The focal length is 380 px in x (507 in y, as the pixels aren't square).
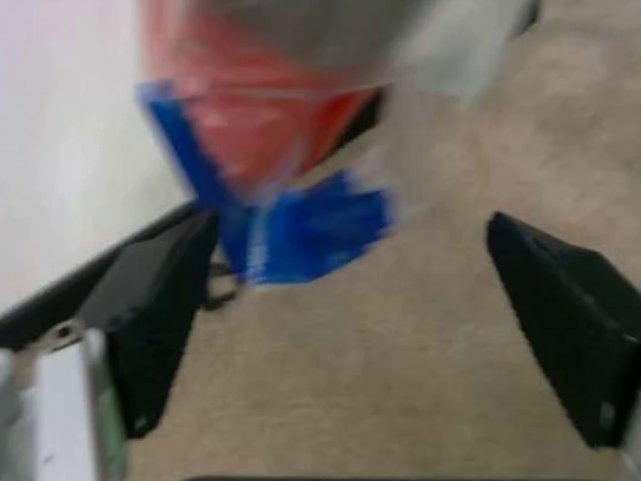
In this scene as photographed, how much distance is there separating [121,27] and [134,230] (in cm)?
19.7

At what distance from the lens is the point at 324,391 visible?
1.344ft

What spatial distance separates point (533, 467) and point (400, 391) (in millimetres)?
124

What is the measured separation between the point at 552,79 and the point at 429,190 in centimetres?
29.7

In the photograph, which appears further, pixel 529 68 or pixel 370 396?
pixel 529 68

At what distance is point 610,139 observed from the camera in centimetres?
53.7

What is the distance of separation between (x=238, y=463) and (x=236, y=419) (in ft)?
0.119

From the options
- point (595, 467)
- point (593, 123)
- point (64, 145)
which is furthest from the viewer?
point (593, 123)

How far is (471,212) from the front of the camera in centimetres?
51.0

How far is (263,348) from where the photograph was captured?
45.0 cm

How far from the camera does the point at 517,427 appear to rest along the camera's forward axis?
0.356m

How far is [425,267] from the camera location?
0.476 metres

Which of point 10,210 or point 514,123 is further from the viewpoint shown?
point 514,123

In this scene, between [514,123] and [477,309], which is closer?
[477,309]

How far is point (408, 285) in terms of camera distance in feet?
1.522

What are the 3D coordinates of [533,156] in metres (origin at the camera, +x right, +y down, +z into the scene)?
(0.310, -0.092, 0.550)

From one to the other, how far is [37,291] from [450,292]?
51.2 centimetres

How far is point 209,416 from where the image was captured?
1.362 ft

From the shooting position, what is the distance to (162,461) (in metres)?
0.396

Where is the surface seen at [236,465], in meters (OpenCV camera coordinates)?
(-0.083, 0.168, 0.384)

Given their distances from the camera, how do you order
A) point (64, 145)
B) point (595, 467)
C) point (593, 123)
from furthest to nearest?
point (593, 123)
point (64, 145)
point (595, 467)

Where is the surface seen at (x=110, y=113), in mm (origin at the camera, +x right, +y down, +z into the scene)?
(-242, -109, 435)

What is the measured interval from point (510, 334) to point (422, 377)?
102 millimetres
